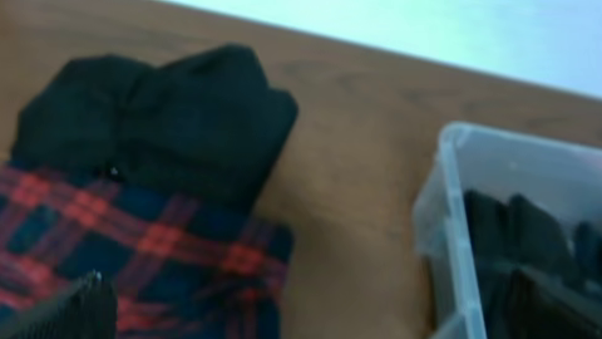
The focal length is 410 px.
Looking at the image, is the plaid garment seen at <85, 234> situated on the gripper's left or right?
left

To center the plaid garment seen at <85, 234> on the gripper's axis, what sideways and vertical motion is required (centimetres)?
20.4 to the left, 17.1 down

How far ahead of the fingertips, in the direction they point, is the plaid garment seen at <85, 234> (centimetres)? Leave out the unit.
23.6

